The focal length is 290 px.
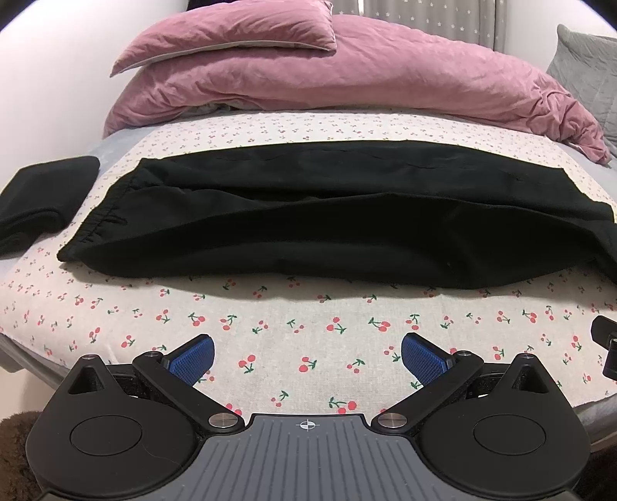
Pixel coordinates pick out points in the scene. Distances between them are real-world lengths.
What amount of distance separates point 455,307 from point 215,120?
0.67 meters

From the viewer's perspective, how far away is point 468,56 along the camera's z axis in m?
0.55

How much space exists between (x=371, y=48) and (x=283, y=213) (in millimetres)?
643

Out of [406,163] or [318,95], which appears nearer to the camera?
[406,163]

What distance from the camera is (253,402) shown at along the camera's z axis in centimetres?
17.3

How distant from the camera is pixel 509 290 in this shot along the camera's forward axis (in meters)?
0.23

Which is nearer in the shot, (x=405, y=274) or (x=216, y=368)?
(x=216, y=368)

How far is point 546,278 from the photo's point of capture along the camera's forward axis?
0.23 m

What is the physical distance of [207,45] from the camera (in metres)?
0.55

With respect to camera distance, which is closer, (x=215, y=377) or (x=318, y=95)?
(x=215, y=377)

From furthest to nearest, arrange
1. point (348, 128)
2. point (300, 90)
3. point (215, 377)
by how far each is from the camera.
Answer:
point (300, 90)
point (348, 128)
point (215, 377)

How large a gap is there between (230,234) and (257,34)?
62.4cm

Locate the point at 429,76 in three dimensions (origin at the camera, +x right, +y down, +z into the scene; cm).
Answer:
(29.7, -46.9, 55.3)

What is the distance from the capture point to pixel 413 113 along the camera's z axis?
628mm

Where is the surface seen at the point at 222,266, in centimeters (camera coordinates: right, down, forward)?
(-7.7, 0.1, 24.7)

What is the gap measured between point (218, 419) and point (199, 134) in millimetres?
636

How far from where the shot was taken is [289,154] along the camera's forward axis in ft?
1.34

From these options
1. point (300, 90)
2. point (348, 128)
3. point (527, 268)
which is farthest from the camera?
point (300, 90)

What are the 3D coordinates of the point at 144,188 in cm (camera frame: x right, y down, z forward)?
(-23.3, -11.0, 34.9)

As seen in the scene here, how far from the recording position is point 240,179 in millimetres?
350

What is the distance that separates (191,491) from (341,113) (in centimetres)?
71.9

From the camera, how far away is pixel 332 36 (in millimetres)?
567

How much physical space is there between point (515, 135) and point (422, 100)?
0.29 m
